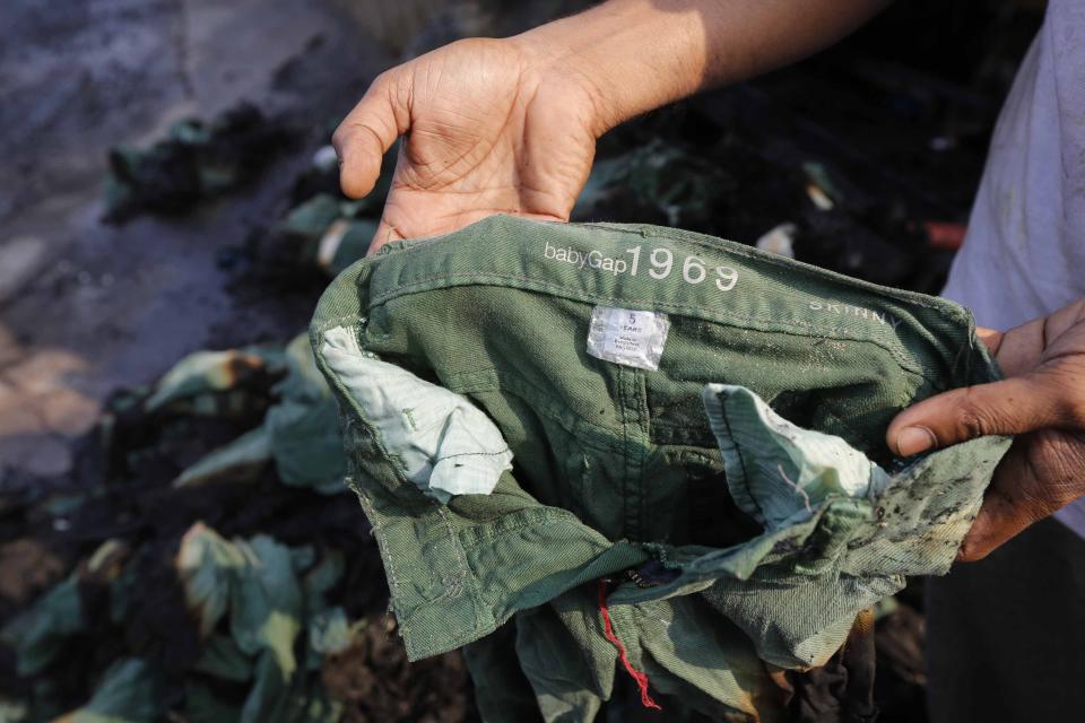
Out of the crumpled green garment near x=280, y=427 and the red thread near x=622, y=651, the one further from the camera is the crumpled green garment.
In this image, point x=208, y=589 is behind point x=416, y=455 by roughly 29.4 cm.
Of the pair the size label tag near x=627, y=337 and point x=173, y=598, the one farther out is point x=173, y=598.
